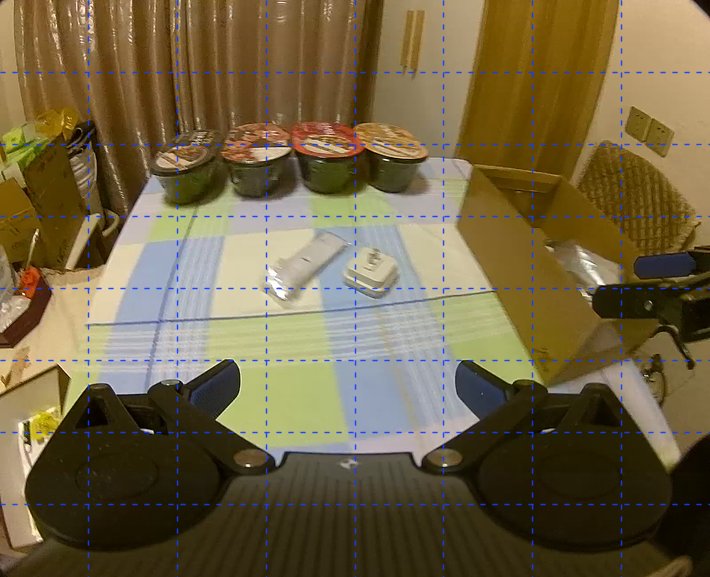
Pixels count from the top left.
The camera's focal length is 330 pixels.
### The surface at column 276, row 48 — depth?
~117.5 cm

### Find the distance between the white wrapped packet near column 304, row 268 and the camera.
~44.6 cm

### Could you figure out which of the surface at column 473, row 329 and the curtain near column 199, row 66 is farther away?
the curtain near column 199, row 66

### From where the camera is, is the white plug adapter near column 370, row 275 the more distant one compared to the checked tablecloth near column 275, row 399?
yes

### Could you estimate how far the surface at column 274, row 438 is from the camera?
~29.3 cm

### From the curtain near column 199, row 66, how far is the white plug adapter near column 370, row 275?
~132.7 cm

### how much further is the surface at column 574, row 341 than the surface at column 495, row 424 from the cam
~22.2 cm

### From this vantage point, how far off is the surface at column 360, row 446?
~29.4 cm

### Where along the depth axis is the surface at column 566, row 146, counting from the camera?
~83.7 cm

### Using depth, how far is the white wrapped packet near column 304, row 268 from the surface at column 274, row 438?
~23.0 cm

